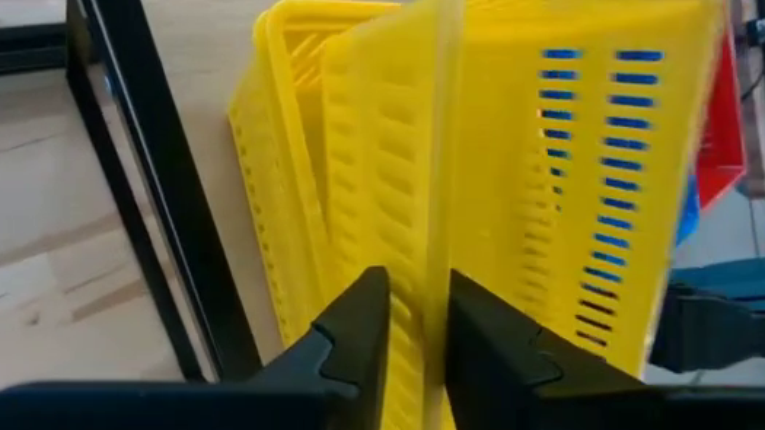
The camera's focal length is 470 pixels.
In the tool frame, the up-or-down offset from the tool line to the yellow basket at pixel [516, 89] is 0.038 m up.
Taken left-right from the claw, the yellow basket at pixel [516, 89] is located 0.039 m to the right.
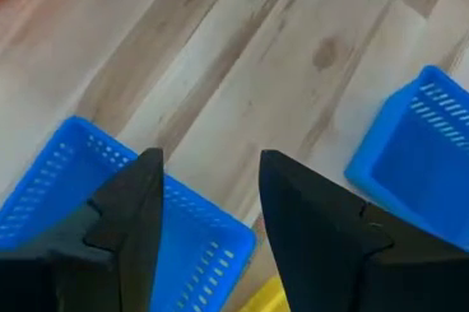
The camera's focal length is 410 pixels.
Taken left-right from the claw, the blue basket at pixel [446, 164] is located 0.235 m to the right.
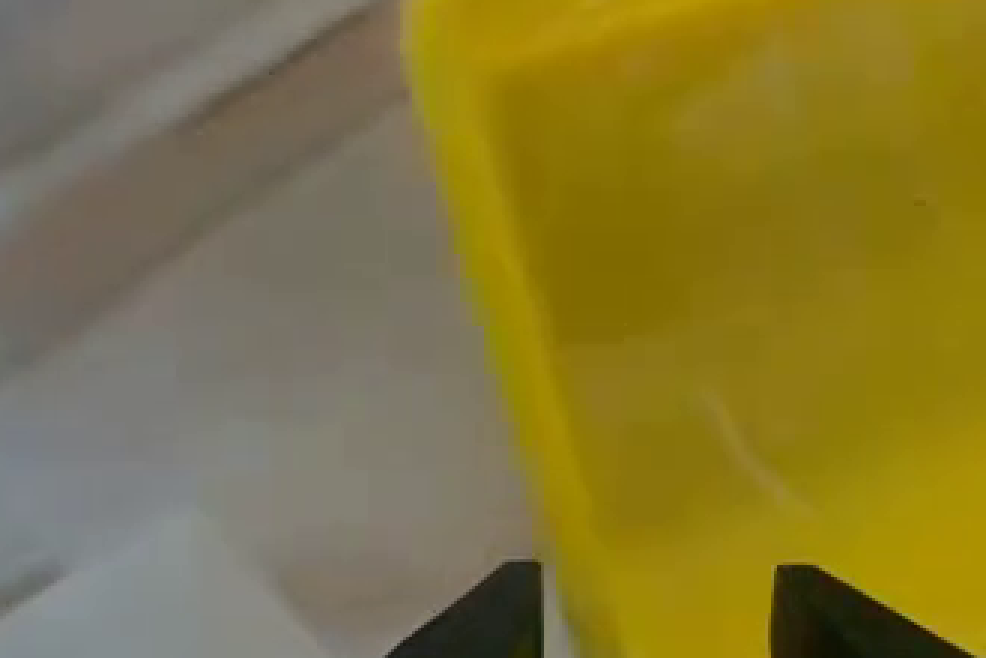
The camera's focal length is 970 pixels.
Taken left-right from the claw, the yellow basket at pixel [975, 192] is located 0.054 m to the right.
